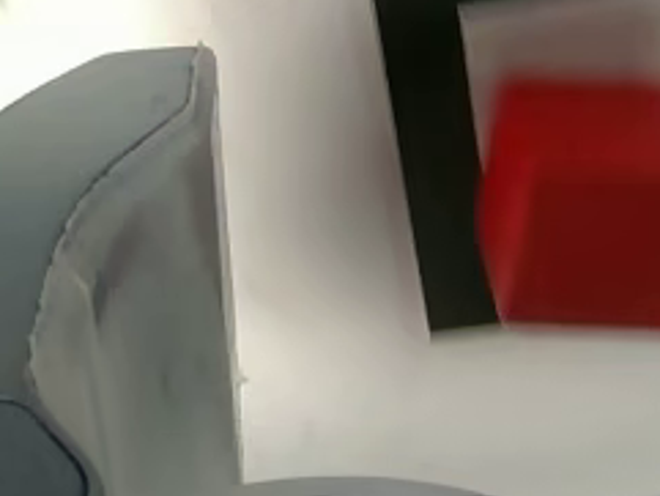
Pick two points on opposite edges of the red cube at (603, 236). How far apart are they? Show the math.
True size ~ 5.3 cm
Endpoints: (597, 327), (614, 81)
Size in pixels = sqrt((614 - 597)**2 + (327 - 81)**2) = 247 px
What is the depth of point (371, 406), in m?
0.291
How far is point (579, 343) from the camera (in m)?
0.274
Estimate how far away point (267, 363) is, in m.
0.286
